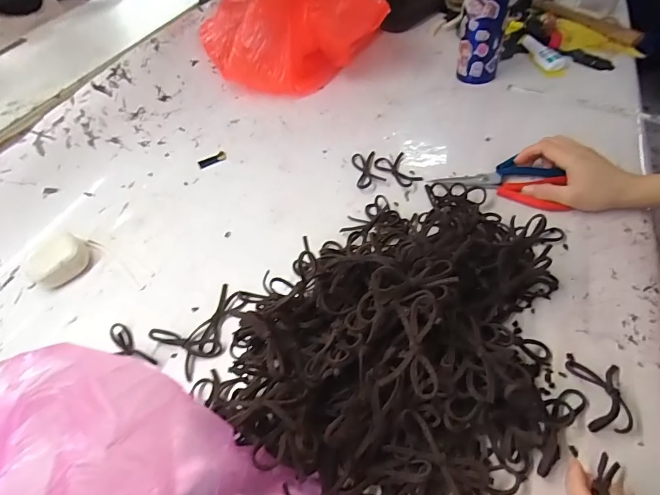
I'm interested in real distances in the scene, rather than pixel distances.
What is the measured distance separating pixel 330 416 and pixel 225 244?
0.797 ft

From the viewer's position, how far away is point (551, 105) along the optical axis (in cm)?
51.9

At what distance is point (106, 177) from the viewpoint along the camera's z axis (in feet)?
1.765

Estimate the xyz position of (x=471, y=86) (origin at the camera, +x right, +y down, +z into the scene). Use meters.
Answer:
(0.226, -0.255, 0.573)

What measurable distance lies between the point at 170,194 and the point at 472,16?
0.487m

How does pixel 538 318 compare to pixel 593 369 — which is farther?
pixel 538 318

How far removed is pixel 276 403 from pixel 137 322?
0.202 metres

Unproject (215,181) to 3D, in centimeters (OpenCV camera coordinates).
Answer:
(-15.6, -9.0, 52.0)

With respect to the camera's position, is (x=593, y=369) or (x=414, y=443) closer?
(x=414, y=443)

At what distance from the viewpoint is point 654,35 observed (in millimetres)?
1154

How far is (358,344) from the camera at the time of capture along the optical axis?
279mm

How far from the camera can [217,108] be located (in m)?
0.631

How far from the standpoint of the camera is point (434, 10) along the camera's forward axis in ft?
2.421

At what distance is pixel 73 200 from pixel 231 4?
15.69 inches

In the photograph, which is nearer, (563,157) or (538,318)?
(538,318)

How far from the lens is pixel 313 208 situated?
465 millimetres

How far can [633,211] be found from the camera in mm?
382

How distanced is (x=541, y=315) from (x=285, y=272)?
0.258 meters

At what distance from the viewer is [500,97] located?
547 mm

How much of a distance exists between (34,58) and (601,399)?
875 millimetres

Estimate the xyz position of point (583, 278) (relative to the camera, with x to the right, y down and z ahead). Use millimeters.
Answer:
(251, 31, 350)

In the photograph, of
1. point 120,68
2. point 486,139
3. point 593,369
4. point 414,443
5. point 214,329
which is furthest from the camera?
point 120,68

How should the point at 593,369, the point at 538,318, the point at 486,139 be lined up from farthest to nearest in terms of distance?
the point at 486,139 → the point at 538,318 → the point at 593,369
